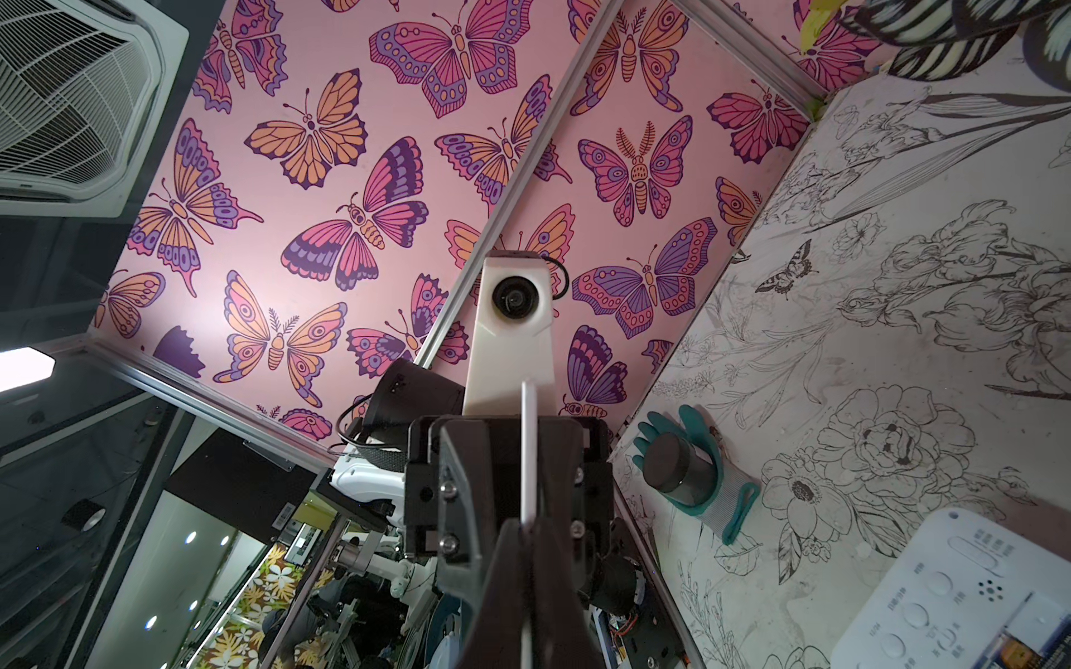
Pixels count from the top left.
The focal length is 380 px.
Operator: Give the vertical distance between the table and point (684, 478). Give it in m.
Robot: Roughly 0.046 m
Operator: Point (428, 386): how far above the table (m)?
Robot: Roughly 0.364 m
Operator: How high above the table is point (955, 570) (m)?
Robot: Roughly 0.048 m
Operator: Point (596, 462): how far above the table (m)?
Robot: Roughly 0.272 m
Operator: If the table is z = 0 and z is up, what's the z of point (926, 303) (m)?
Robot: Roughly 0.000 m
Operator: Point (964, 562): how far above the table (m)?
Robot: Roughly 0.047 m
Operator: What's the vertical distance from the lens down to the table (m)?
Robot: Roughly 0.370 m
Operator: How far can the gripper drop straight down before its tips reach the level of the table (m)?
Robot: Roughly 0.329 m
